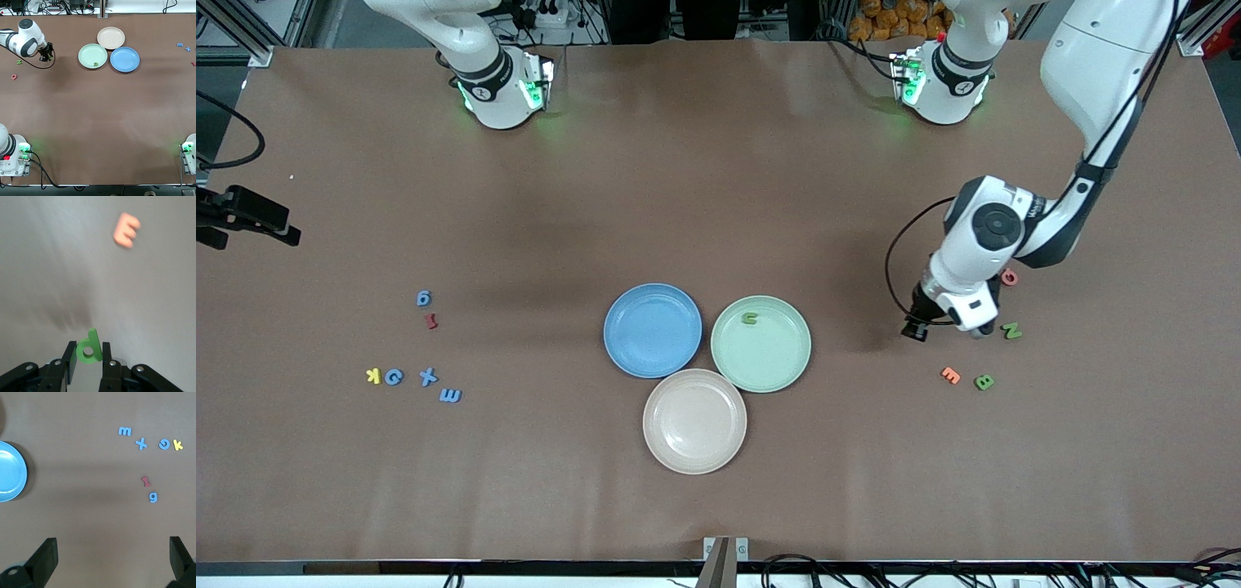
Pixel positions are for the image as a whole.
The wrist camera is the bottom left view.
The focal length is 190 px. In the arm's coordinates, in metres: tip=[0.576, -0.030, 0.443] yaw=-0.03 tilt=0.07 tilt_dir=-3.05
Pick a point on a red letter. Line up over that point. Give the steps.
Red letter: at (145, 482)
Where the gripper would land: (131, 471)
Gap right in the picture ≈ 0.046 m
Gap up in the picture ≈ -0.034 m
Picture right, in the arm's axes = (cos(yaw), sin(yaw)) = (cos(-0.03), sin(-0.03)) = (1.000, -0.030)
Picture up, in the arm's axes = (-sin(yaw), cos(yaw)) = (0.030, 1.000)
Move = gap right × picture right + gap up × picture up = 0.046 × (1.000, -0.030) + (-0.034) × (0.030, 1.000) = (0.045, -0.035) m
Goal = tip + move = (0.576, -0.030) + (0.045, -0.035) = (0.621, -0.065) m
Distance to move = √(0.045² + (-0.035)²) = 0.057 m
Lined up before moving (within 0.02 m)? 0.057 ≥ 0.02, so no
